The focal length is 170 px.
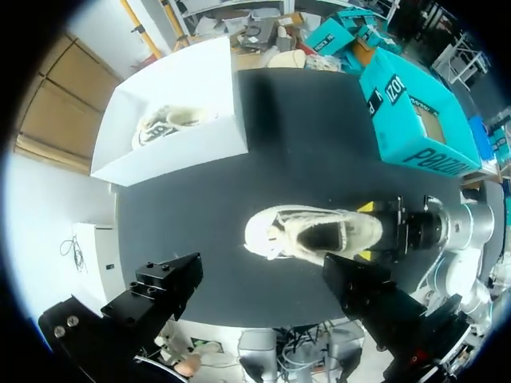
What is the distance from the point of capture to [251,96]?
0.380m

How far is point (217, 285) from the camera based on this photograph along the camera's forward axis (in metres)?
0.322

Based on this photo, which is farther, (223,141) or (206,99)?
(206,99)

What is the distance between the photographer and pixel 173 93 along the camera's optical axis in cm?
40.4

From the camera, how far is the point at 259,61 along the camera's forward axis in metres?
1.112

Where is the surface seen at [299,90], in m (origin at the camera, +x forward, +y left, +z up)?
(0.375, -0.101, 0.281)

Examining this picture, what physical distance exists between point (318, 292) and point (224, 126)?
362 millimetres

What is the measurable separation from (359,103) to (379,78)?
108 millimetres

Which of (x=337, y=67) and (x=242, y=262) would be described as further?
(x=337, y=67)

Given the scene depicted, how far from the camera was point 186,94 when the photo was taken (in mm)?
397

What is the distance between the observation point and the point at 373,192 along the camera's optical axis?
324 mm

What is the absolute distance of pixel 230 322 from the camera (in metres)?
0.305

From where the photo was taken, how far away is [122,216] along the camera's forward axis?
1.195ft

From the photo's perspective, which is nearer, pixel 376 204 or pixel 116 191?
pixel 376 204

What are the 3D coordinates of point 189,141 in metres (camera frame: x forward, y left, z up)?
(0.254, 0.121, 0.094)

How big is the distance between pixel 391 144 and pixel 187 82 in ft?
1.905

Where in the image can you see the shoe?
(311,233)

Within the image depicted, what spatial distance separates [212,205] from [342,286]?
0.312 m
